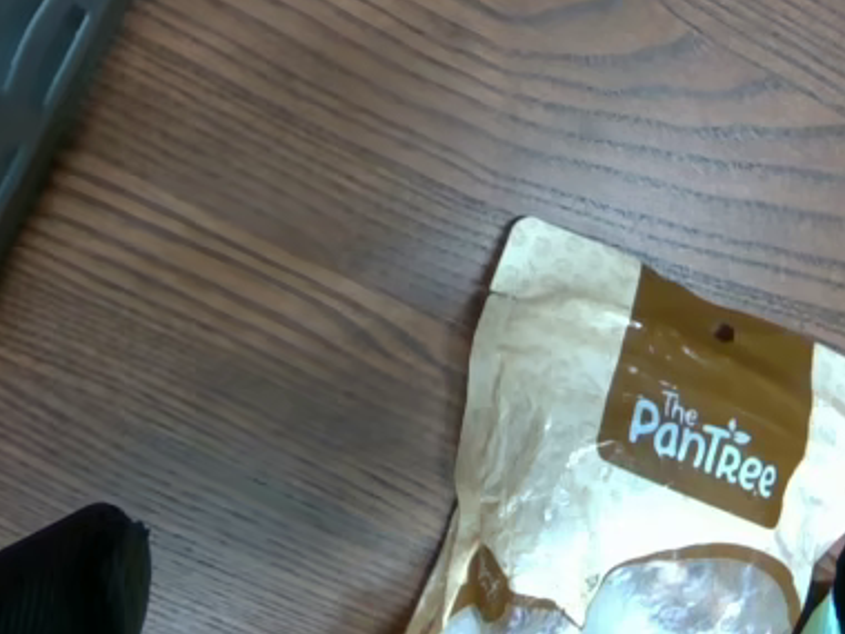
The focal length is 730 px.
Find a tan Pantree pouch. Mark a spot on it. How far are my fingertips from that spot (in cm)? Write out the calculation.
Where the fingertips would meet: pixel (474, 549), depth ≈ 9.5 cm
Tan Pantree pouch: pixel (681, 437), depth ≈ 21.4 cm
Ahead = object depth − fingertip depth = 21.4 − 9.5 = 11.9 cm
Right of the fingertips ≈ 6.0 cm
Down from the fingertips ≈ 0.9 cm
Distance = √(ahead² + right² + down²) = √(11.9² + 6.0² + 0.9²) = 13.4 cm
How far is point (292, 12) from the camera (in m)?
0.224
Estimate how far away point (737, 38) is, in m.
0.238
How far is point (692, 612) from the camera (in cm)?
22.3
